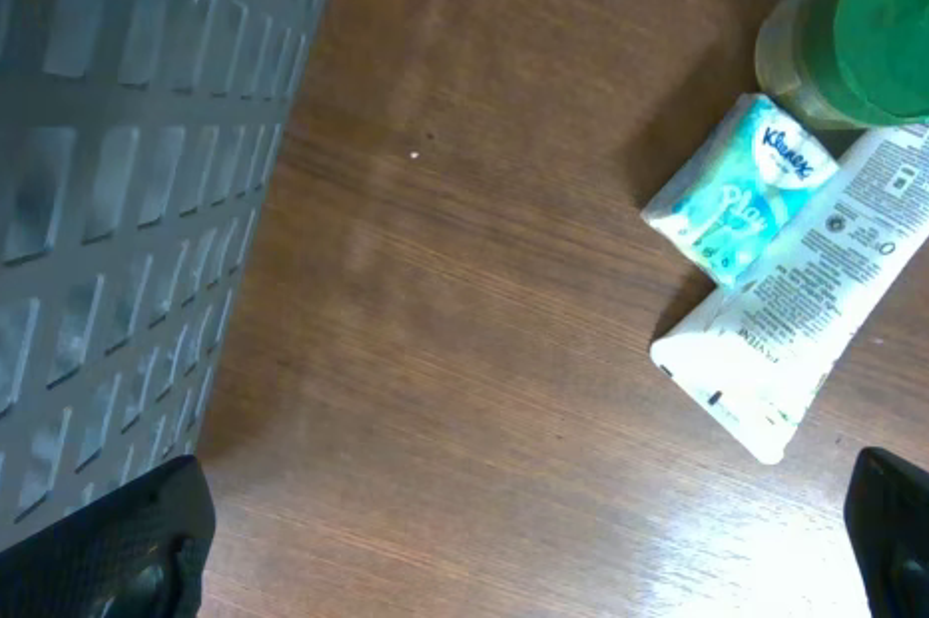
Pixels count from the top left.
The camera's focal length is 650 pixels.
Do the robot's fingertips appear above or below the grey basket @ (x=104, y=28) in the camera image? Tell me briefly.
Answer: The robot's fingertips appear below the grey basket @ (x=104, y=28) in the camera image.
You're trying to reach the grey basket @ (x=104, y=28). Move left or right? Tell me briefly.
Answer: Left!
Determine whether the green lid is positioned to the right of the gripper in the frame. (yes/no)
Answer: yes
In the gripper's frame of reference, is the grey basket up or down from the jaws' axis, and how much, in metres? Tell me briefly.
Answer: Around 0.058m up, I think.
